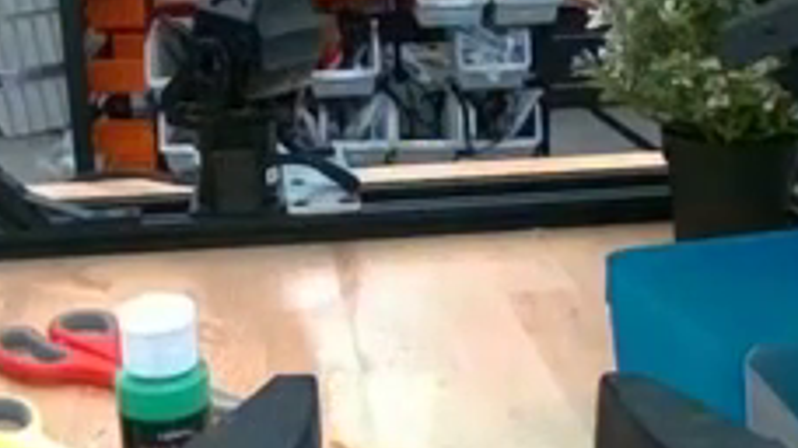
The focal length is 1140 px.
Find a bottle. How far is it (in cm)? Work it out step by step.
Pixel: (166, 390)
Opposite edges: (117, 385), (211, 385)
Span in pixels = 211 - 117 = 94 px
Actual span ≈ 3.3 cm
Depth = focal length × actual span / span in pixels = 1140 × 3.3 / 94 = 40.0 cm
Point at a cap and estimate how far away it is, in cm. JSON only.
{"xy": [155, 316], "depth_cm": 39.1}
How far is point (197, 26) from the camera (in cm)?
72.8
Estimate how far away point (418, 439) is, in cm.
50.5
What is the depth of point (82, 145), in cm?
284.6
